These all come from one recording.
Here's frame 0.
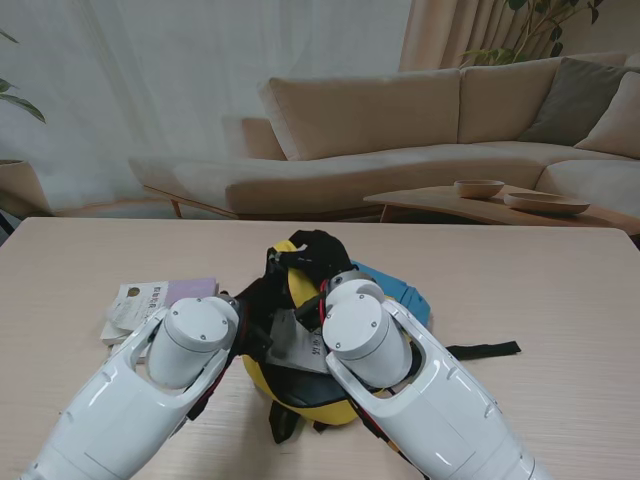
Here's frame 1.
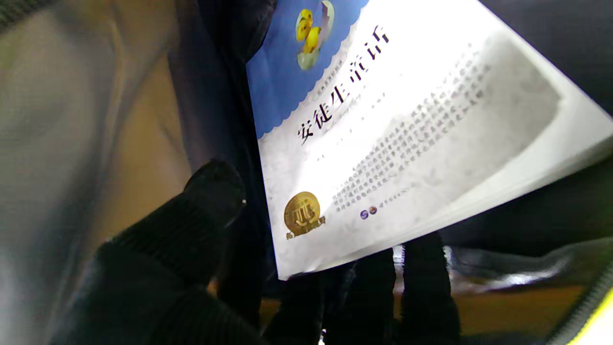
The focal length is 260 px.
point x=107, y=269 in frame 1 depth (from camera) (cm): 5
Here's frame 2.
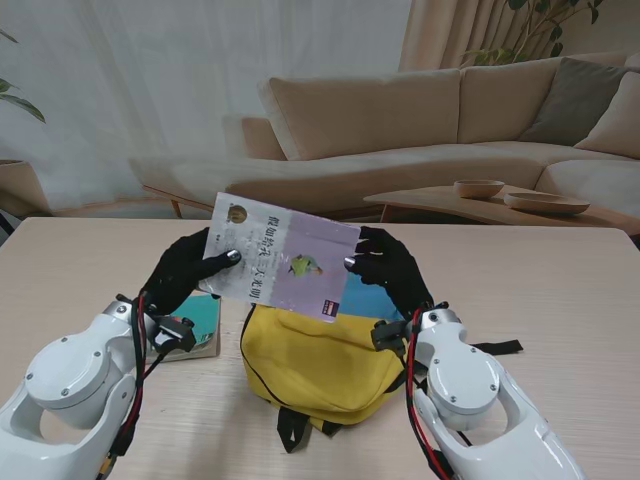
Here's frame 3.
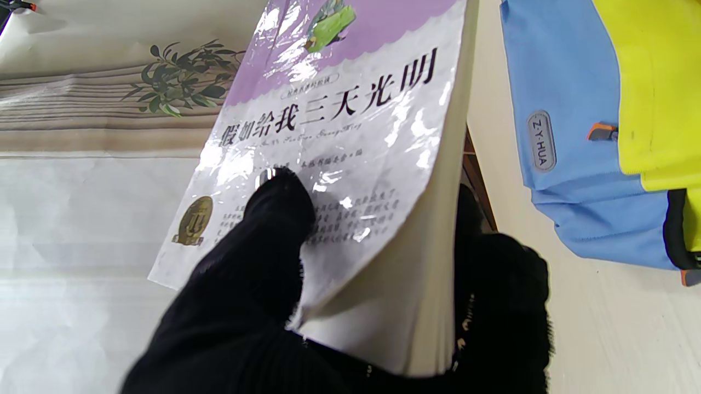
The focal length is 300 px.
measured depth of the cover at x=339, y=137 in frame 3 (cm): 12
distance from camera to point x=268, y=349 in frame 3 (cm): 5
